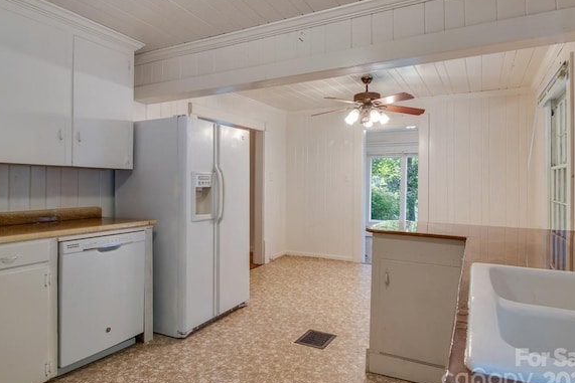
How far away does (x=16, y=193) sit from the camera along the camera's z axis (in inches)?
95.7

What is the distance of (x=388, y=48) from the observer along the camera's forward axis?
2.05m

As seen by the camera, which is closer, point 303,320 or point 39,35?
point 39,35

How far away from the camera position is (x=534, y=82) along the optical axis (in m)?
3.68

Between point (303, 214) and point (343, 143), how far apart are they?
132 centimetres

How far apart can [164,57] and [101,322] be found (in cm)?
216

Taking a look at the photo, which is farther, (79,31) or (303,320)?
(303,320)

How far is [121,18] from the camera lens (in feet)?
7.94

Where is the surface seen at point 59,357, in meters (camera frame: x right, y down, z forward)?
(-1.37, 1.00, 2.06)

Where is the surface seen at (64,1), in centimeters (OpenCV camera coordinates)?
(-145, -124, 223)

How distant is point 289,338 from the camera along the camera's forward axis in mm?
2587

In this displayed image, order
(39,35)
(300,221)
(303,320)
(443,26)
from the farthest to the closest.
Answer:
1. (300,221)
2. (303,320)
3. (39,35)
4. (443,26)

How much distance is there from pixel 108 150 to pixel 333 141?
3.33 m

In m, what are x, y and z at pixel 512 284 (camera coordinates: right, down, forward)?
(0.69, 0.29, 1.01)

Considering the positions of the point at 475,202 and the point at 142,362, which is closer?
the point at 142,362

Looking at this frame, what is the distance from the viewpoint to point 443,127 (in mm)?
4435

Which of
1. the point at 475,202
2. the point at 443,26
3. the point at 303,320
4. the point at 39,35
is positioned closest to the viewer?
the point at 443,26

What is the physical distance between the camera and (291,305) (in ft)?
10.8

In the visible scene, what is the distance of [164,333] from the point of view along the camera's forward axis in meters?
2.68

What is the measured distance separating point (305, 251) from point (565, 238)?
4.01 meters

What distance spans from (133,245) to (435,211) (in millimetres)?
3736

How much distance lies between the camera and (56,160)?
7.79ft

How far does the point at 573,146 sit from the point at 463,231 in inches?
38.6
